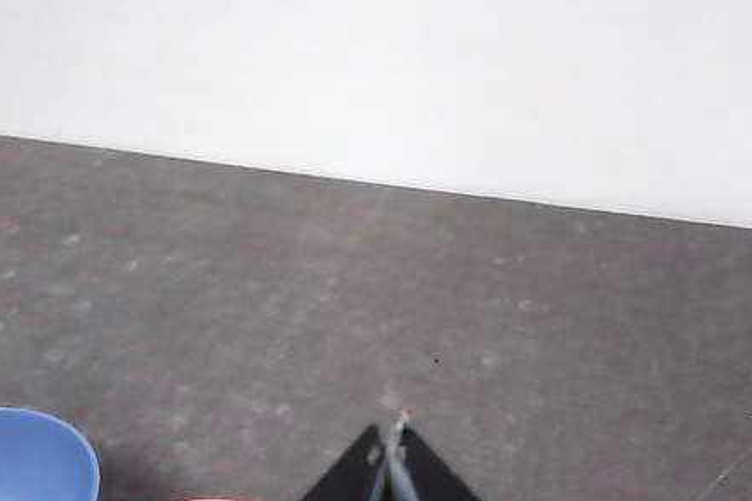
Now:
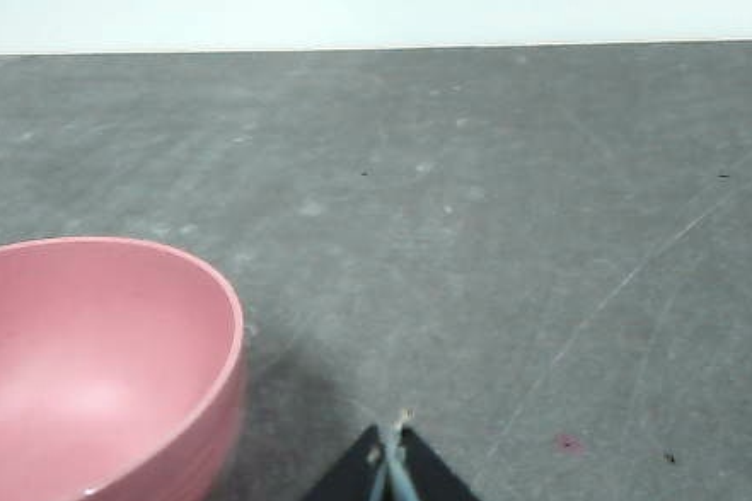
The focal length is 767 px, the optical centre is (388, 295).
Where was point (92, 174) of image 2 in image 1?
[195, 326]
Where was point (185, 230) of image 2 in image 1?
[280, 412]
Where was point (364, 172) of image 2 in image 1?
[436, 359]
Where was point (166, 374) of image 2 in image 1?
out of view
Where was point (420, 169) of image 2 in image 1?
[486, 362]
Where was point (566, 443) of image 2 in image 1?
out of view
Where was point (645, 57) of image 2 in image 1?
[694, 242]
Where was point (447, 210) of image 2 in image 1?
[510, 420]
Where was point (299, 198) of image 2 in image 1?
[379, 384]
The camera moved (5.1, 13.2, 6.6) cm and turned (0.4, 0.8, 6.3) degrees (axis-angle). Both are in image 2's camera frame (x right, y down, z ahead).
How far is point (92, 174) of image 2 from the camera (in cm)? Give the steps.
Match in image 1: (195, 326)
Lens distortion: small
Corrected for the turn = (195, 326) rotated by (-0.4, -0.8, -6.3) degrees = (188, 353)
Disparity in y = 353 - 174 = 179 px
Pixels from centre = 353 - 295 = 58 px
Depth = (focal length × move down - pixels from centre × move ahead) / disparity = (767 × 13.2 - 58 × 6.6) / 179 = (10124.4 - 382.8) / 179 = 9741.6 / 179 = 54.4 cm
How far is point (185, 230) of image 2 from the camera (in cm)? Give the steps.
Match in image 1: (280, 412)
Lens distortion: small
Corrected for the turn = (280, 412) rotated by (-0.4, -0.8, -6.3) degrees = (283, 429)
Disparity in y = 429 - 230 = 199 px
Pixels from centre = 429 - 295 = 134 px
Depth = (focal length × move down - pixels from centre × move ahead) / disparity = (767 × 13.2 - 134 × 6.6) / 199 = (10124.4 - 884.4) / 199 = 9240 / 199 = 46.4 cm
